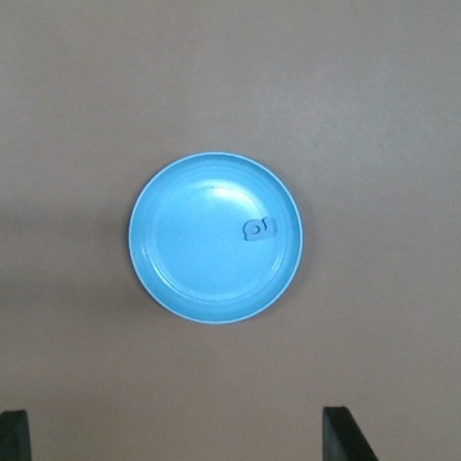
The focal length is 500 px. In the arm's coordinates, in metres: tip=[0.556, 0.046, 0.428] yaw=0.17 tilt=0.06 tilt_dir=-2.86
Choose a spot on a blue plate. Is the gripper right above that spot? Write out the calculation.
Blue plate: at (214, 222)
Spot straight below the gripper: (219, 240)
Offset right in the picture ≈ -0.005 m
Offset up in the picture ≈ 0.021 m
Picture right, in the arm's axes = (cos(yaw), sin(yaw)) = (cos(0.17), sin(0.17)) = (0.986, 0.169)
Picture up, in the arm's axes = (-sin(yaw), cos(yaw)) = (-0.169, 0.986)
Move = offset right · picture right + offset up · picture up = -0.005 · (0.986, 0.169) + 0.021 · (-0.169, 0.986) = (-0.008, 0.020) m
Goal = tip + move = (0.556, 0.046) + (-0.008, 0.020) = (0.548, 0.066) m
Distance to move = √((-0.008)² + 0.020²) = 0.022 m
Lined up (within 0.02 m)? 0.022 ≥ 0.02, so no
